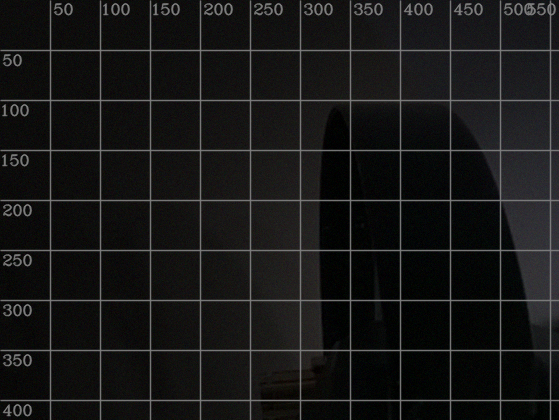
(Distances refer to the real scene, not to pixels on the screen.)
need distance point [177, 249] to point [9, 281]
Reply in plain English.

The actual distance between point [177, 249] and point [9, 281] is close to 0.071 m.

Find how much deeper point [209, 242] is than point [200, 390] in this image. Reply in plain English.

In this image, point [209, 242] is behind point [200, 390] by roughly 0.044 m.

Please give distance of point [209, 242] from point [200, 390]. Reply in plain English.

The distance separating point [209, 242] and point [200, 390] is roughly 0.059 m.

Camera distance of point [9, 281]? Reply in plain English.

From the look of it, point [9, 281] is 0.162 m from the camera.

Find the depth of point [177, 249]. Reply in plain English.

Point [177, 249] lies at roughly 0.227 m from the camera.

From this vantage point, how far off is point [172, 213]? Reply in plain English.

The distance between the lens and point [172, 213] is 0.234 m.

